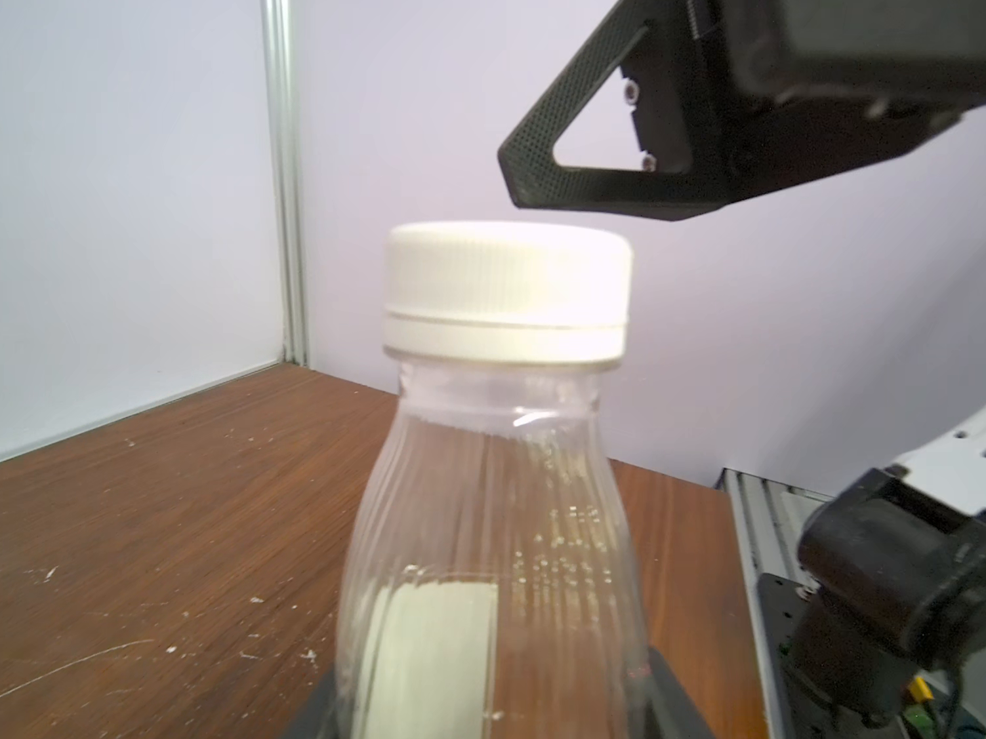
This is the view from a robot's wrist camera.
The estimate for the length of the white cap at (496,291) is 3.6 cm.
